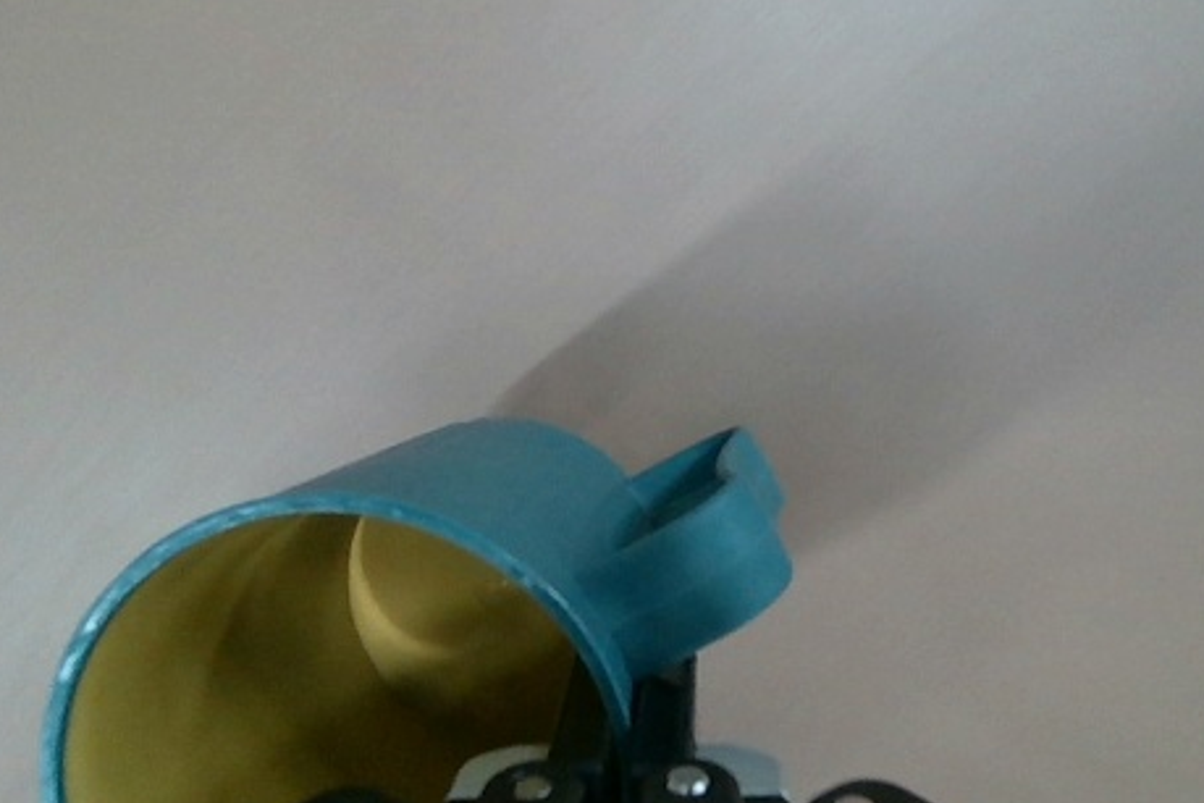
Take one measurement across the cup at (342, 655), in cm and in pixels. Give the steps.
Physical span ≈ 15.0 cm
Endpoints: (43, 767), (781, 493)
Span in pixels = √((781 − 43)² + (767 − 493)²) = 787 px
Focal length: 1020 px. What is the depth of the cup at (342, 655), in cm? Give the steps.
Depth = focal length × physical span / span in pixels = 1020 × 15.0 / 787 = 19.4 cm
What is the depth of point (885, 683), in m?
0.260
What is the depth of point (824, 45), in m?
0.241
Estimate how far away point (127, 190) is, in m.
0.248
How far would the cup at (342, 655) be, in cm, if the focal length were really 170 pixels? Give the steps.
Depth = focal length × physical span / span in pixels = 170 × 15.0 / 787 = 3.2 cm
